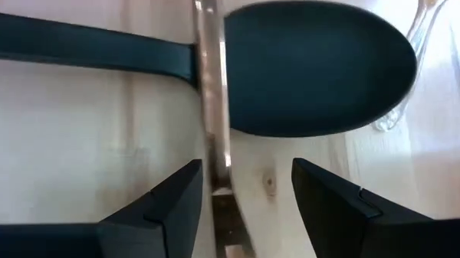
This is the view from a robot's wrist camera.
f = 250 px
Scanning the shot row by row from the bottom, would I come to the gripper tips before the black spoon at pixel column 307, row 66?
yes
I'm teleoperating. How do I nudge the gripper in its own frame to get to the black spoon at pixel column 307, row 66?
2.7 centimetres right, then 4.2 centimetres up, then 2.6 centimetres forward
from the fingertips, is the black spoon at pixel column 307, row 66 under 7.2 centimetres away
yes
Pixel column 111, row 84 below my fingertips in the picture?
no
